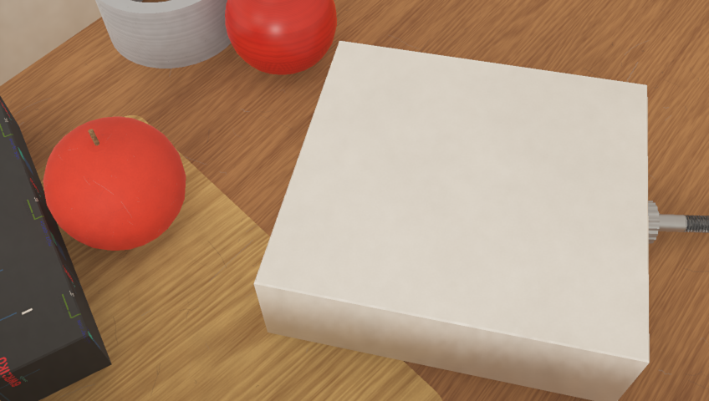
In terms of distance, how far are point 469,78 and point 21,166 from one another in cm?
25.5

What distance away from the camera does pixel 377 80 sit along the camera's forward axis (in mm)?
401

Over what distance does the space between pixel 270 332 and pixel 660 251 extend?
0.725 ft

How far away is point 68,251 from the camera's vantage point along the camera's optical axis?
404 mm

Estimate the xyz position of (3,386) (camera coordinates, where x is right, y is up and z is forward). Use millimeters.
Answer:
(-163, -87, 329)

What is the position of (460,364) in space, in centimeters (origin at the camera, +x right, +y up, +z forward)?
(5.2, -8.1, 34.9)

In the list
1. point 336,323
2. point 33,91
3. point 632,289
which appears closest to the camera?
point 632,289

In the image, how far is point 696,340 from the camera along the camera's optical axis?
1.200ft

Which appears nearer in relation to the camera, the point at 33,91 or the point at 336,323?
the point at 336,323

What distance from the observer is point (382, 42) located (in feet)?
1.637

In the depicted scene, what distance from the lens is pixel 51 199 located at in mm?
363

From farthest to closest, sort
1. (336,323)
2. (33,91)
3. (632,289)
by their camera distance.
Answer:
(33,91), (336,323), (632,289)

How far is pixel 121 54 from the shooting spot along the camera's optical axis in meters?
0.496

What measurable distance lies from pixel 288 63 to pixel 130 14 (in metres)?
0.107

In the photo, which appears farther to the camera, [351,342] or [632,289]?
[351,342]

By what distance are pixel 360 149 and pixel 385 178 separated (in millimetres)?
23

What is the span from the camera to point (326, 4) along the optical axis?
44.5 cm

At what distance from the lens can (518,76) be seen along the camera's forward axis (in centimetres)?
40.0

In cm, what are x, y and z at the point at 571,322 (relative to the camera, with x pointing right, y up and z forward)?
(9.6, -5.4, 31.3)

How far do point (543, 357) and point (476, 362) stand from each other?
0.034 metres

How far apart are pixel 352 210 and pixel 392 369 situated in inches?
3.32

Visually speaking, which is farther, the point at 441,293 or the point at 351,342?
the point at 351,342

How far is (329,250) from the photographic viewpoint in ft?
1.105
